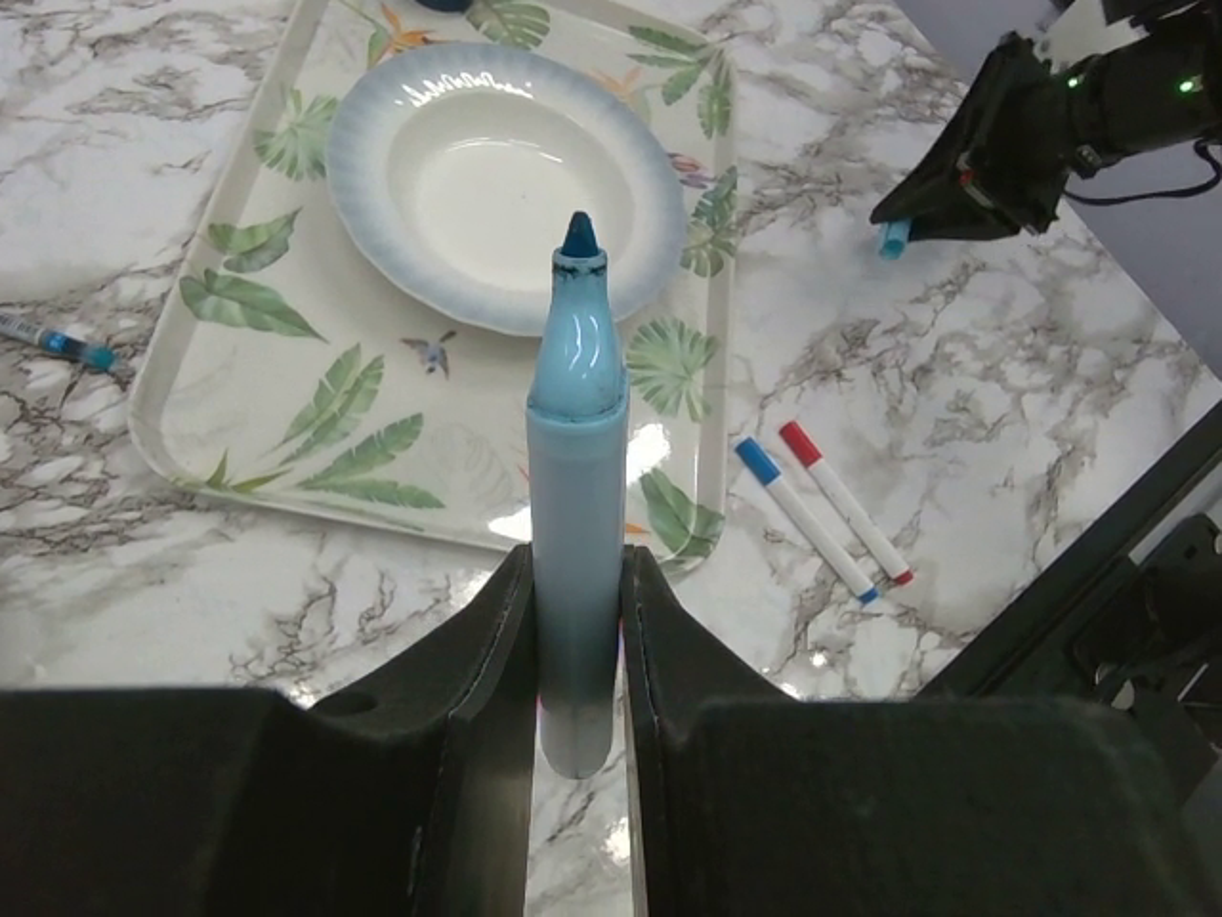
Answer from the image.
Width across the white plate, please. Report lengths in inches. No need to be exact. Answer: Roughly 8 in
i need the depth for the tray
Report lengths in inches. No need to be exact. Answer: Roughly 15 in
